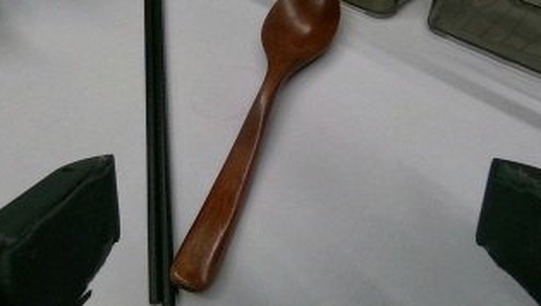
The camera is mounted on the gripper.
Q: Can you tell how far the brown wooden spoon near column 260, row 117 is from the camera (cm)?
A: 16.9 centimetres
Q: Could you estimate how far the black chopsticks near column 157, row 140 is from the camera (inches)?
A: 6.9 inches
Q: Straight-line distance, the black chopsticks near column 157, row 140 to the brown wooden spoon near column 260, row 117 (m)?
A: 0.050 metres
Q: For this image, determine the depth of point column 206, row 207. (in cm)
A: 14.6 centimetres
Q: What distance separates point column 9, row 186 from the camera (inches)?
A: 6.8 inches
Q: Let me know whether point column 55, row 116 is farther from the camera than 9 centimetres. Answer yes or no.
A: yes
